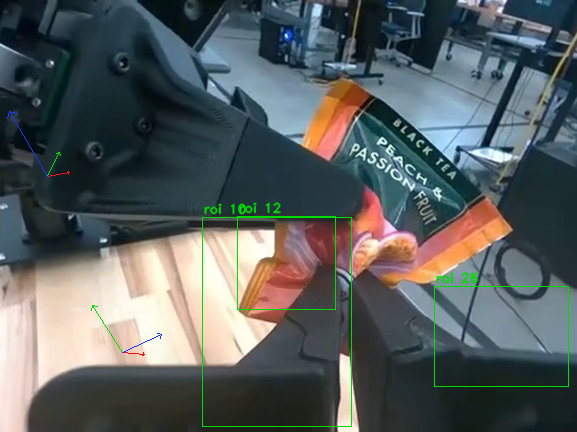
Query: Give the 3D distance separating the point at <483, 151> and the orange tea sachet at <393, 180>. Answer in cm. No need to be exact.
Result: 326
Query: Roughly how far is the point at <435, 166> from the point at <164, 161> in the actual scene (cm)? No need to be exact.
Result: 8
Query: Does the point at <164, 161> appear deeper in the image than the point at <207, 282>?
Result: no
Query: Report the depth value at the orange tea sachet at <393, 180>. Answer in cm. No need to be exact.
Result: 11
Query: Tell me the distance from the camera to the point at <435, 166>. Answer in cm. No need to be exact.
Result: 11
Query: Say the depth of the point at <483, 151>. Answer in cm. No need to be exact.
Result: 297
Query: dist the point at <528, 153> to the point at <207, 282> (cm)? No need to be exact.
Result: 217
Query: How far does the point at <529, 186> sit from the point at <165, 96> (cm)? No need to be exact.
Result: 240
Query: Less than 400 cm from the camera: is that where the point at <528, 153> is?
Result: yes
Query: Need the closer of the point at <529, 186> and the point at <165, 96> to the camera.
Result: point at <165, 96>
